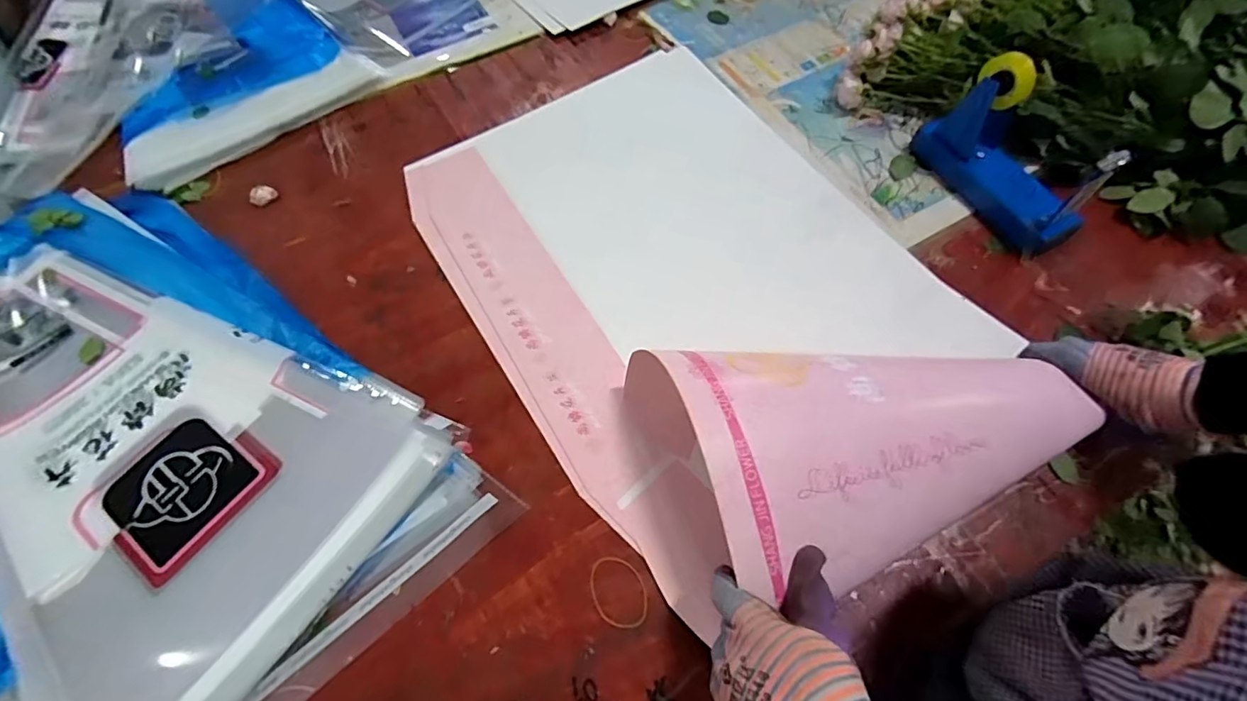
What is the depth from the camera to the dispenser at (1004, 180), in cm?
58.9
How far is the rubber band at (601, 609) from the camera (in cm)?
45.8
